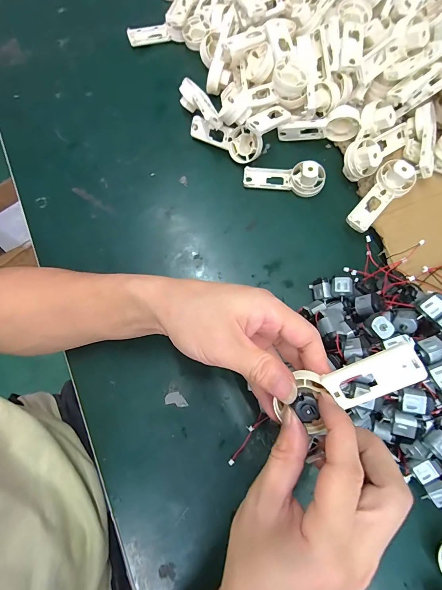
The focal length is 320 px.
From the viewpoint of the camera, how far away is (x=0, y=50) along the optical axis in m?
0.466

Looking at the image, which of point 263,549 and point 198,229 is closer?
point 263,549

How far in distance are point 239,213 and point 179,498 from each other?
0.301 meters

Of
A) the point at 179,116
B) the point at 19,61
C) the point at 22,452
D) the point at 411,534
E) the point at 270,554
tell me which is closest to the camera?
the point at 270,554

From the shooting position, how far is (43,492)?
30.9cm

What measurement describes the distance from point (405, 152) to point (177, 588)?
1.637 ft

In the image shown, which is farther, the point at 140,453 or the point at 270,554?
the point at 140,453

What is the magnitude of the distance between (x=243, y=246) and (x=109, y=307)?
0.174 metres

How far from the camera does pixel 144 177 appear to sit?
1.289 ft

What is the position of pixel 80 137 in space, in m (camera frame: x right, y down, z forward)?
(-0.182, -0.204, 0.410)

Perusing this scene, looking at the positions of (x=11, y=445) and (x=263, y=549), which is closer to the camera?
(x=263, y=549)

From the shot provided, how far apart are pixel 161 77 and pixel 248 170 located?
197 millimetres

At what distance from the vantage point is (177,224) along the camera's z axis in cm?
37.2

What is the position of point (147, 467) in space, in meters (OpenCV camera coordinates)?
(-0.070, 0.163, 0.299)

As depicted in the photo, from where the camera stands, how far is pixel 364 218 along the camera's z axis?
1.131 ft

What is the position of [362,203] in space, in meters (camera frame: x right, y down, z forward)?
(0.157, -0.102, 0.351)

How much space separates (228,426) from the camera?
30.8cm

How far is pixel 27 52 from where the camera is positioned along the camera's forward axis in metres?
0.463

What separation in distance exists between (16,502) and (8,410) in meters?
0.084

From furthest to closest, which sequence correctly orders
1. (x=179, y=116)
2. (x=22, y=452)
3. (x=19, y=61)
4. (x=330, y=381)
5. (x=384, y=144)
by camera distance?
(x=19, y=61) > (x=179, y=116) > (x=384, y=144) > (x=22, y=452) > (x=330, y=381)

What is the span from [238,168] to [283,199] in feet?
0.224

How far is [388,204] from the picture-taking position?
0.351 metres

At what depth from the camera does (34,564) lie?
279mm
